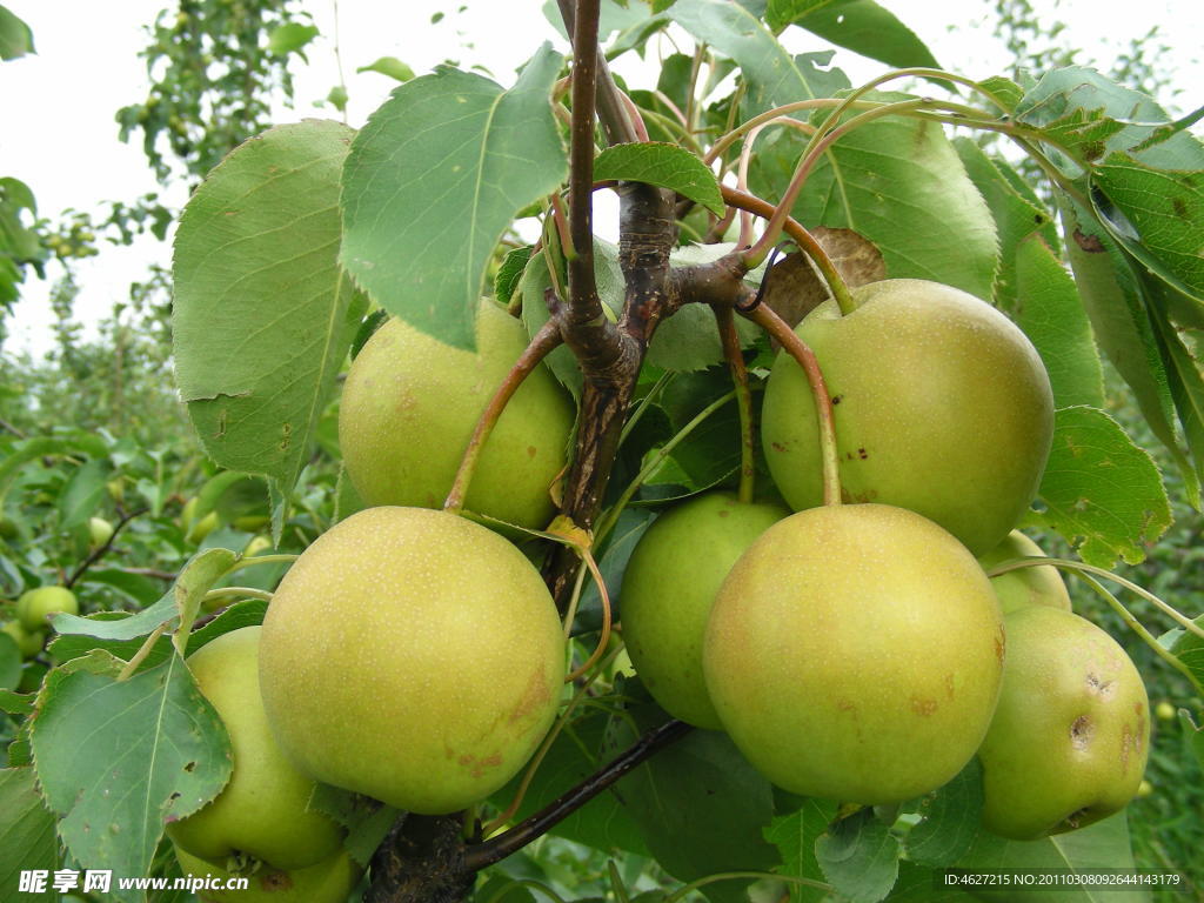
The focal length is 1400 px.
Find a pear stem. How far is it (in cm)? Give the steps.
Location: (817, 394)
Edges: (762, 305), (840, 502)
Span in pixels = sqrt((840 - 762)^2 + (502 - 305)^2) = 212 px
Physical span: about 5.3 cm
Distance = focal length * physical span / span in pixels = 1400 * 5.3 / 212 = 35.0 cm
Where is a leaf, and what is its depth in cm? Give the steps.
Location: (262, 296)
Edges: (245, 469), (281, 127)
Span in pixels = sqrt((281 - 245)^2 + (469 - 127)^2) = 344 px
Physical span: about 9.3 cm
Distance = focal length * physical span / span in pixels = 1400 * 9.3 / 344 = 37.8 cm
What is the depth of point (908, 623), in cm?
30.8
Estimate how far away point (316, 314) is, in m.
0.384
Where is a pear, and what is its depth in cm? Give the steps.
Location: (410, 659)
Edges: (286, 574), (539, 743)
Span in pixels = sqrt((539 - 286)^2 + (743 - 574)^2) = 304 px
Physical span: about 6.9 cm
Distance = focal length * physical span / span in pixels = 1400 * 6.9 / 304 = 31.8 cm
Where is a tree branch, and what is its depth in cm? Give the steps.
Location: (572, 797)
Edges: (466, 867), (688, 724)
Span in pixels = sqrt((688 - 466)^2 + (867 - 724)^2) = 264 px
Physical span: about 7.3 cm
Distance = focal length * physical span / span in pixels = 1400 * 7.3 / 264 = 38.7 cm
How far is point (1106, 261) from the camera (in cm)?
35.0
